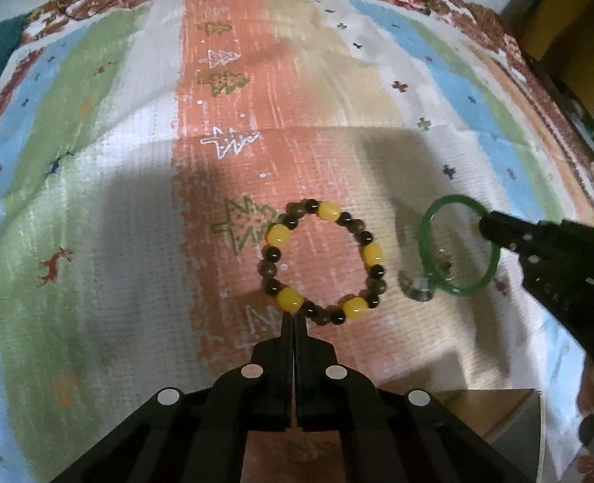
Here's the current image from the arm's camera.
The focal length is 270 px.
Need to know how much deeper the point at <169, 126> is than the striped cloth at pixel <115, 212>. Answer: 29 mm.
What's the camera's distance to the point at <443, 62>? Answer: 335 mm.
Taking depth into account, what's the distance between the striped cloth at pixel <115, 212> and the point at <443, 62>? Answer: 518 mm.
